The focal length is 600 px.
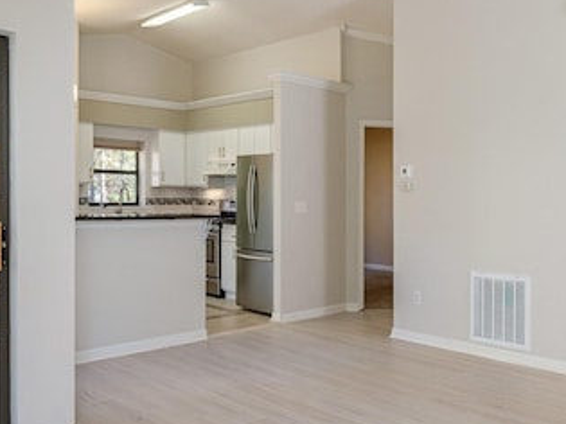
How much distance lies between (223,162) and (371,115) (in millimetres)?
2059

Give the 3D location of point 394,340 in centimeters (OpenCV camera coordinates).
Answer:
(99, 112, 523)

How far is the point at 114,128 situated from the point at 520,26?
548 cm

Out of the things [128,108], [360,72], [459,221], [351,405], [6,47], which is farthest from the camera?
[128,108]

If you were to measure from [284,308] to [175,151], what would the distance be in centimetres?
329

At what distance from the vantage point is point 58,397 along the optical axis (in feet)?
10.7

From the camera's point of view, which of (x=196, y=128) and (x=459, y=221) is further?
(x=196, y=128)

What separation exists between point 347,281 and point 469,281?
205 centimetres

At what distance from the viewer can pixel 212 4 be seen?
263 inches

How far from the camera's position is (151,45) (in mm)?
8462

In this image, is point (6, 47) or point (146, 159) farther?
point (146, 159)

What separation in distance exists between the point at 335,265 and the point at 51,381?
3733 millimetres

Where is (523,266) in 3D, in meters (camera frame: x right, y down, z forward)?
(1.82, 0.41, 4.40)

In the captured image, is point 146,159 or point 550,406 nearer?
point 550,406

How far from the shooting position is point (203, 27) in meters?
7.47

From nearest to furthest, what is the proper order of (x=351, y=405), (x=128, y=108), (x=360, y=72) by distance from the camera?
(x=351, y=405), (x=360, y=72), (x=128, y=108)

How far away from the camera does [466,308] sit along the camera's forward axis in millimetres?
4784

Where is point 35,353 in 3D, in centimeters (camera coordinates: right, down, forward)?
(-123, 71, 319)

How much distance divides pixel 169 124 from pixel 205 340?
3.92m

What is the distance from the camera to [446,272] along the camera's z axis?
4.92 metres

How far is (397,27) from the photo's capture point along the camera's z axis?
5.24m

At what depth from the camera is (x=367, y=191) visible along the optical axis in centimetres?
965

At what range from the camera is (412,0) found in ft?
16.9
